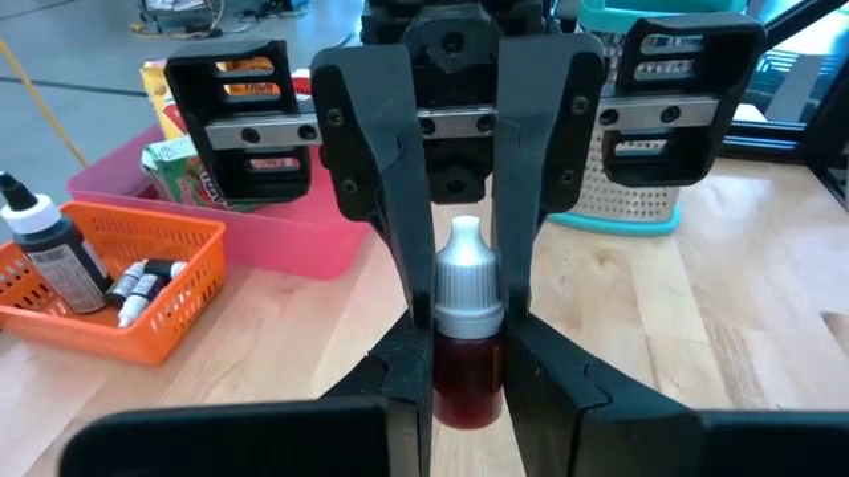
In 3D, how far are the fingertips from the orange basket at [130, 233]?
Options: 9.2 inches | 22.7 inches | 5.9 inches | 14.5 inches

14.5 inches

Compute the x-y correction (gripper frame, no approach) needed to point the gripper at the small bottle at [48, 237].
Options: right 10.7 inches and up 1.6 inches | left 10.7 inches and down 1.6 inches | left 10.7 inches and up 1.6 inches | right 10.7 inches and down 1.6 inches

left 10.7 inches and down 1.6 inches

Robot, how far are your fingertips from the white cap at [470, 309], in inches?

0.8 inches

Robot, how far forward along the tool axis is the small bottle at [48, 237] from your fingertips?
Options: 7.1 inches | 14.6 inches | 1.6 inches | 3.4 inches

7.1 inches

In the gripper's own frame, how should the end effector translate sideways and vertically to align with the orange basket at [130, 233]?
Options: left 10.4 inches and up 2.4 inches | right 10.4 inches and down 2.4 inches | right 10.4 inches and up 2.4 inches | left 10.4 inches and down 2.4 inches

left 10.4 inches and down 2.4 inches

